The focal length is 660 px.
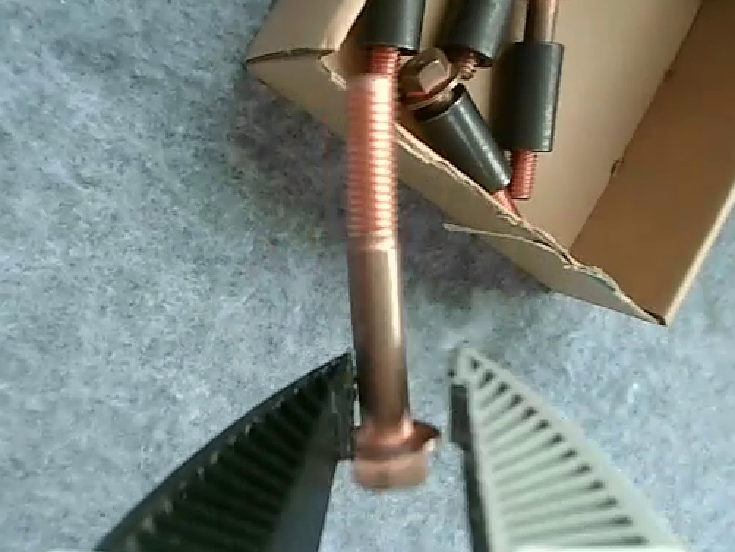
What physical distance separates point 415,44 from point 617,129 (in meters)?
0.110

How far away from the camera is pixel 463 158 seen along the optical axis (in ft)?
0.678

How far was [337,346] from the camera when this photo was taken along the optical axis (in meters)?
0.216

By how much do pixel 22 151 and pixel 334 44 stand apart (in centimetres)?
8.1

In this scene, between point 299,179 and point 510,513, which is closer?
point 510,513

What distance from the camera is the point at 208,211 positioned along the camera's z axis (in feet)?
0.608

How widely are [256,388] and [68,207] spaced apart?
2.97 inches

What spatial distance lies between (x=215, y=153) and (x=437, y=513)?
157 mm

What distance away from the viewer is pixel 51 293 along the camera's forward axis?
16.9 cm

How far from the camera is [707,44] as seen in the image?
0.255 m

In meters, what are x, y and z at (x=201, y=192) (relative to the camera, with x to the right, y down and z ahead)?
(-0.046, -0.023, 0.184)

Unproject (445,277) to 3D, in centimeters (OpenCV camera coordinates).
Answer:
(2.8, 0.1, 23.2)

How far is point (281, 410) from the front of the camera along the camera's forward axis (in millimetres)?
115

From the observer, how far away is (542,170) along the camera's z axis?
0.799 ft

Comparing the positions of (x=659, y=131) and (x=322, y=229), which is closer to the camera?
(x=322, y=229)

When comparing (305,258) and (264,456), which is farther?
(305,258)

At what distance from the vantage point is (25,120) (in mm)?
159
